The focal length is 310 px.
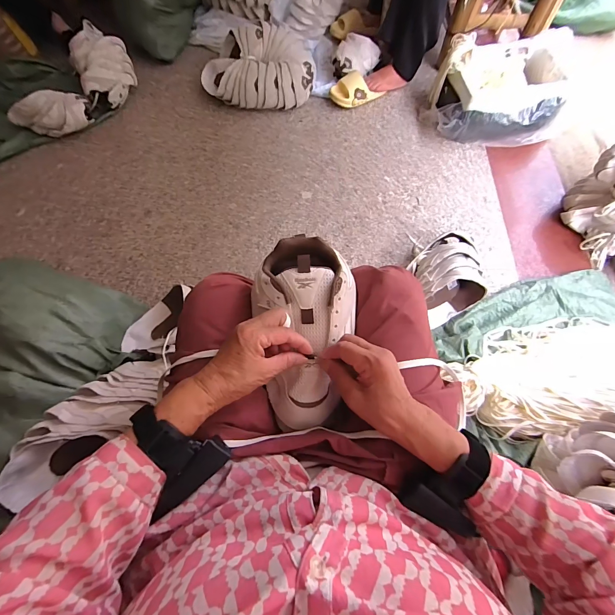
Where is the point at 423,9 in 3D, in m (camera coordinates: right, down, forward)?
(0.393, -1.010, 1.060)

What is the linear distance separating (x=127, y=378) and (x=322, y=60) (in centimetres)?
145.7

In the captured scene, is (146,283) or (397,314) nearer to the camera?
(397,314)

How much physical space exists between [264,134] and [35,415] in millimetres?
1101

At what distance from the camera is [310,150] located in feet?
3.729

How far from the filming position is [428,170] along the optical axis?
3.565 feet

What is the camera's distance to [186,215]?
3.430ft

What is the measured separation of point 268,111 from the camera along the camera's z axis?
122.7cm

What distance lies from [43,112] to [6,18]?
0.433 metres

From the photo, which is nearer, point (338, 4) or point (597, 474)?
point (597, 474)

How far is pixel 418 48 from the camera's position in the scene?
1140 millimetres

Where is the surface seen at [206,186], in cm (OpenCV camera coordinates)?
(-35.3, -42.2, 108.9)

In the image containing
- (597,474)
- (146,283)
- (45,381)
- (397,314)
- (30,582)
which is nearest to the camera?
(30,582)

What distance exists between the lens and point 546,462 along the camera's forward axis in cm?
63.5

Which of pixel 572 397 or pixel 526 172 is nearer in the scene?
pixel 572 397

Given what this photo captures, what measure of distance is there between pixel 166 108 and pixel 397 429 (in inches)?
57.49

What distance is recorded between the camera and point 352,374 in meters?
0.346

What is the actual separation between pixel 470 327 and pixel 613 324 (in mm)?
404

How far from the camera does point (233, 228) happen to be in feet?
3.314

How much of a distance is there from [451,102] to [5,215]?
1582mm

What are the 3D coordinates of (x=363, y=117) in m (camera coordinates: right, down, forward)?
(0.214, -0.726, 1.197)

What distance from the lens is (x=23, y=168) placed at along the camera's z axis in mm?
1135

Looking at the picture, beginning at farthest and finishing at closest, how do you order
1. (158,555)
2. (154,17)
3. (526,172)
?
(154,17), (526,172), (158,555)
